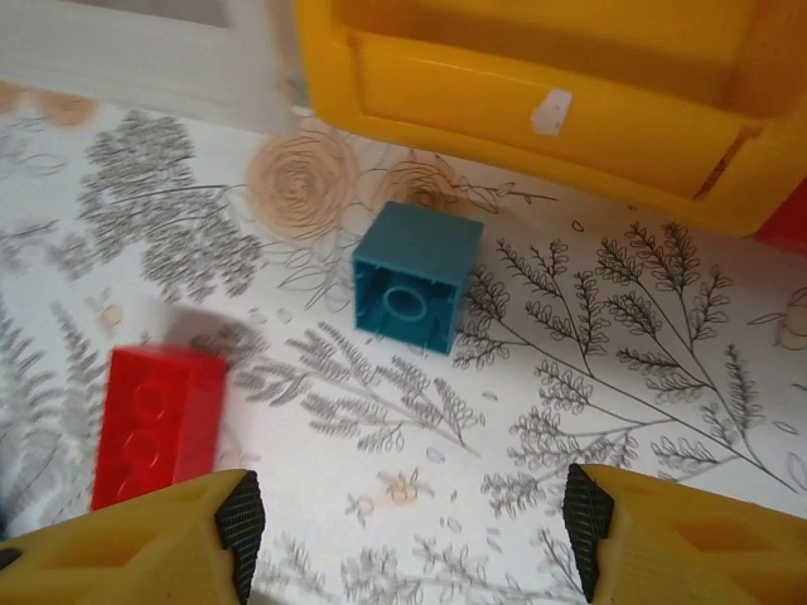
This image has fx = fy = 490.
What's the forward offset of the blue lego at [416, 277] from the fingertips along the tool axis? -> 2.5 inches ahead.
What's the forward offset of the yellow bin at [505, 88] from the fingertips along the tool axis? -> 2.3 inches ahead.
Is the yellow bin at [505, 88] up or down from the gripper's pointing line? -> Shift up.
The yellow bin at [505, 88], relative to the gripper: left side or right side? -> Right, as far as I can tell.
